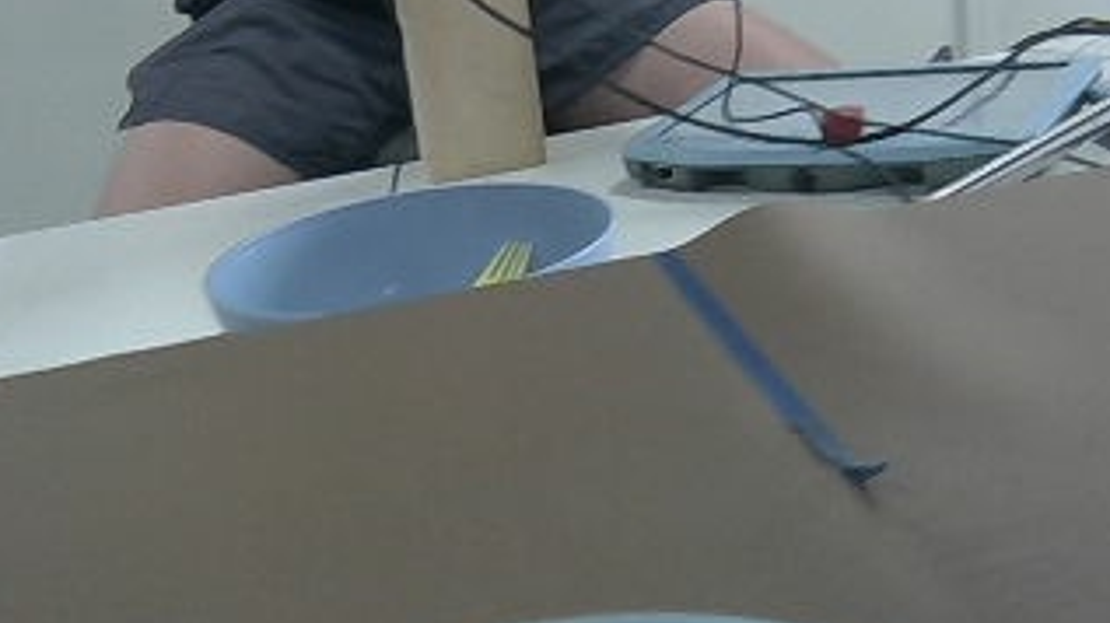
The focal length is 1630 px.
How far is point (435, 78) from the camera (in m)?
1.243
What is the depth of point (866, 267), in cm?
62.6
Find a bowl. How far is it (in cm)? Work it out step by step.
Position in the image: (404, 246)
Edge pixels: (209, 285), (608, 206)
Size in the image = sqrt((608 - 209)^2 + (285 - 206)^2) = 407 px
Actual size: about 19.5 cm
Depth = focal length * actual size / size in the image = 1630 * 19.5 / 407 = 78.1 cm
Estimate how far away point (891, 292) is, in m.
0.598
